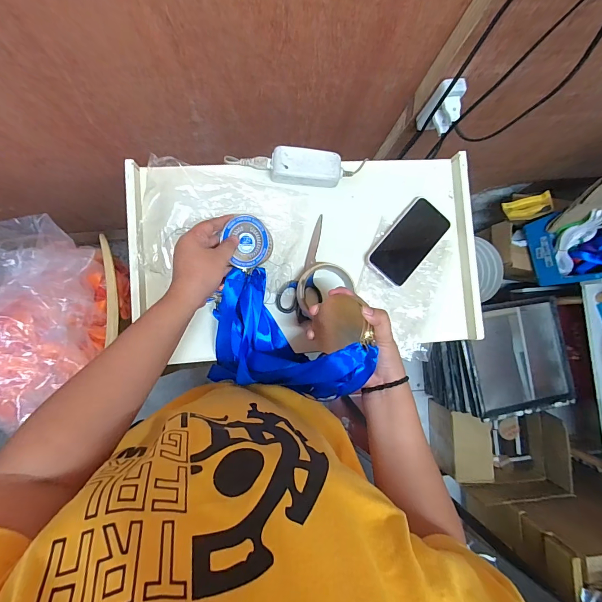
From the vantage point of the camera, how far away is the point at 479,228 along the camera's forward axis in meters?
1.238

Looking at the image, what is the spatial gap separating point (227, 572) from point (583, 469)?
1.479 meters

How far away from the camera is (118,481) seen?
235mm

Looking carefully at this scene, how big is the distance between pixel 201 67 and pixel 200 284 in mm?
388

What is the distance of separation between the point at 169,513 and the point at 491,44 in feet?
2.287

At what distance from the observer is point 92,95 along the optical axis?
599mm

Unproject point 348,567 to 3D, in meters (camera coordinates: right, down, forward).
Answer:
(0.028, 0.154, 0.201)

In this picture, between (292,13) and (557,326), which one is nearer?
(292,13)

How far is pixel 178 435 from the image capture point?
0.310 metres

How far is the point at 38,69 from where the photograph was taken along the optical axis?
0.532m

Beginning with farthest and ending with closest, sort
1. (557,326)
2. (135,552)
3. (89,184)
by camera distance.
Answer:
(557,326)
(89,184)
(135,552)

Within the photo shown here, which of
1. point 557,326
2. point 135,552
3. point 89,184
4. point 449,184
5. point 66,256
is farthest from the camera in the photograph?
point 557,326

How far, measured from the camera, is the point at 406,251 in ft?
1.798

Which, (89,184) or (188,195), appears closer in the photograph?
(188,195)

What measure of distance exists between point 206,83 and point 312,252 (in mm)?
347

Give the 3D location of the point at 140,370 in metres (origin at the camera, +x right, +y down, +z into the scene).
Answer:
(-0.168, 0.072, 0.363)

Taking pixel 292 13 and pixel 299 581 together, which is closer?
pixel 299 581

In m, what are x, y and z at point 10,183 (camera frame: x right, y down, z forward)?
(-0.816, -0.329, 0.977)

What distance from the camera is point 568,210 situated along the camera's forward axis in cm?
95.6

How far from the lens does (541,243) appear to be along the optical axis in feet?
3.434

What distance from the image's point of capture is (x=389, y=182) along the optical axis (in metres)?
0.561

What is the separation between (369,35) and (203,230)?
0.395m

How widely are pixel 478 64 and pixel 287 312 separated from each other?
19.47 inches
